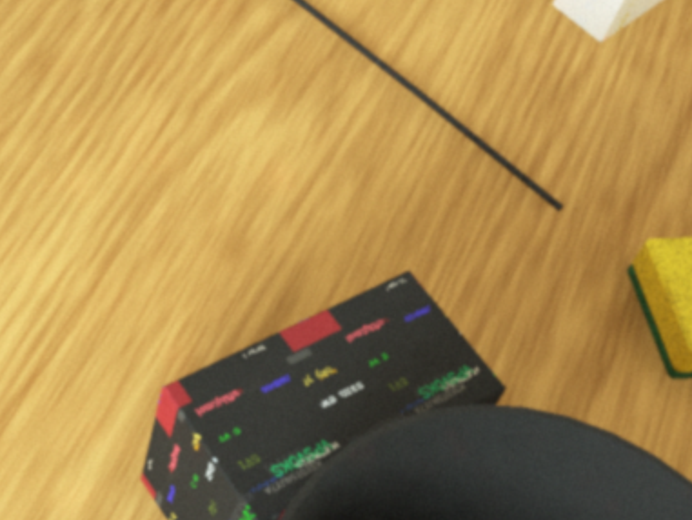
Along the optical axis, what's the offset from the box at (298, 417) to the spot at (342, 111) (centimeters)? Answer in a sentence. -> Depth difference is 21.7 centimetres.
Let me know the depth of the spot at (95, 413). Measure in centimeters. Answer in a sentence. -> The camera is 59.4 centimetres from the spot at (95, 413).
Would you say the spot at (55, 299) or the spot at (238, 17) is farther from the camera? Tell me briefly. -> The spot at (238, 17).
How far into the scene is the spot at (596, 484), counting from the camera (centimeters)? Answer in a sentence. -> It's about 53.0 centimetres away.
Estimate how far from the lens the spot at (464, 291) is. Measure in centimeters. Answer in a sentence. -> It's about 68.6 centimetres away.
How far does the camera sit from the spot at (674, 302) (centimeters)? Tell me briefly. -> Close to 67.7 centimetres.
